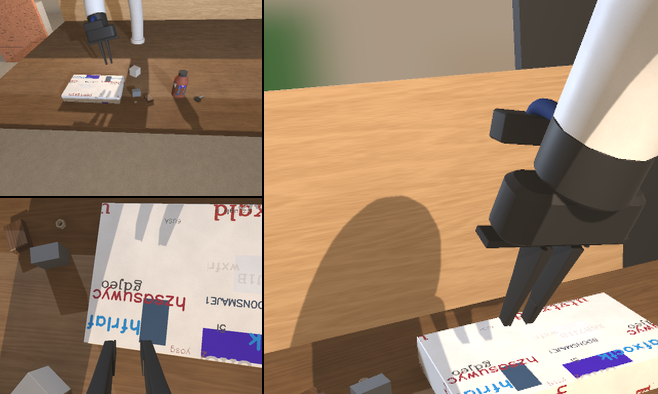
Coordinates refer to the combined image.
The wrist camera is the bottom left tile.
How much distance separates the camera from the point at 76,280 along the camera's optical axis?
0.832ft

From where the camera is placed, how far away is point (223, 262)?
19.5cm

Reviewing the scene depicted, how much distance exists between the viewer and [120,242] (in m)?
0.214

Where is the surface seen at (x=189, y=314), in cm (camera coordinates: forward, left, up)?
(19.5, -5.0, -1.6)

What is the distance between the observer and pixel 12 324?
26.2 centimetres

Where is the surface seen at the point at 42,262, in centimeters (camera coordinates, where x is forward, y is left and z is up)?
(23.9, 9.4, 3.5)

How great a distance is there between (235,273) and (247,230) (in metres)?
0.039

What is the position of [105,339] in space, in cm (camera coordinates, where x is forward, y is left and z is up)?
(20.5, 2.3, -4.0)

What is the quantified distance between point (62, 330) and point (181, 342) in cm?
13.2

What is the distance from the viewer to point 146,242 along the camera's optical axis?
209 millimetres

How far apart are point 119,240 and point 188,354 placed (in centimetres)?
12.1

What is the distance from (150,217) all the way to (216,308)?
102 mm

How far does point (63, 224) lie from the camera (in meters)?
0.259

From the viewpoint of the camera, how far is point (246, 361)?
0.598ft

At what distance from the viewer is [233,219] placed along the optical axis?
19.8 cm

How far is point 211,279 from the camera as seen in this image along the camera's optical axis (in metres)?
0.195

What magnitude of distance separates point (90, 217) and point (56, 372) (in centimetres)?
17.8

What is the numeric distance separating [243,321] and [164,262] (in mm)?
83
